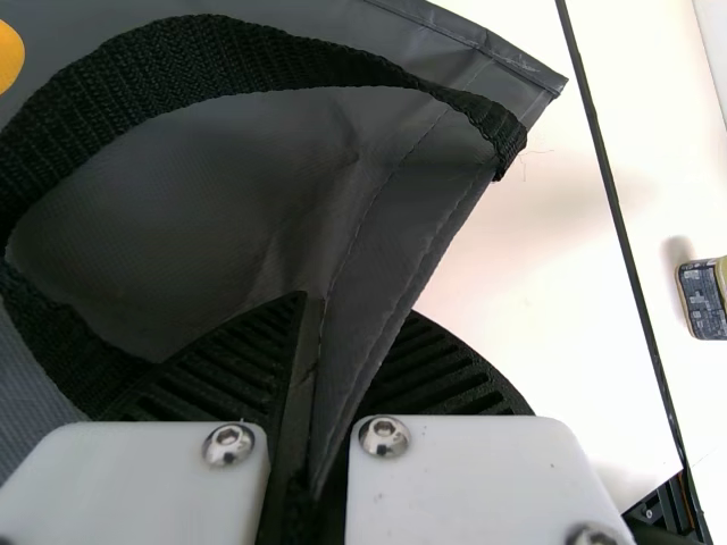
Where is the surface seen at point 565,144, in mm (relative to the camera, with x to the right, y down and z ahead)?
(212, -127, 463)

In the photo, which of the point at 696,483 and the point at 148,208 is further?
the point at 696,483

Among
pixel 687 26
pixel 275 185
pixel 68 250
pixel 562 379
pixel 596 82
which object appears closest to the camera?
pixel 68 250

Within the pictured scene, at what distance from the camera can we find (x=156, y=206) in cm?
18.7

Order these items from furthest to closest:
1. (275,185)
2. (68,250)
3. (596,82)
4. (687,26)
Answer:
(687,26) > (596,82) > (275,185) > (68,250)

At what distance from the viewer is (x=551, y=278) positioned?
0.42 m

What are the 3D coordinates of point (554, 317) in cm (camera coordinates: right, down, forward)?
(18.1, 4.9, 41.8)

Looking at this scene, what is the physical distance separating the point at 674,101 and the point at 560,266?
33.9 centimetres

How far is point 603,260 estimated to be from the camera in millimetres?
463

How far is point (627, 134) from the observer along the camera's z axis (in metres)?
0.52

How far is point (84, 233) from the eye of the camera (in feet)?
0.57

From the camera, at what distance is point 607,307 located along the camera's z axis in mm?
456

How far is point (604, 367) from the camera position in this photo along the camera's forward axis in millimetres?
443

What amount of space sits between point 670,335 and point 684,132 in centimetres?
27.5

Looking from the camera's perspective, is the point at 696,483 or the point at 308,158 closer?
the point at 308,158

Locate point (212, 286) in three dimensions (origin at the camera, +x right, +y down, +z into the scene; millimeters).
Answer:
(-66, 9, 194)

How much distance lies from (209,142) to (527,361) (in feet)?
1.06

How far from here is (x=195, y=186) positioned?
19.6 cm

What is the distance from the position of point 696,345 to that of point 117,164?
0.62 meters

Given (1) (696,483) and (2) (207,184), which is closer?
(2) (207,184)

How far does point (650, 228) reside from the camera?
1.685ft

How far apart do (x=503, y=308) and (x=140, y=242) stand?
304 mm

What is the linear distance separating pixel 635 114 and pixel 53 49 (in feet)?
1.92
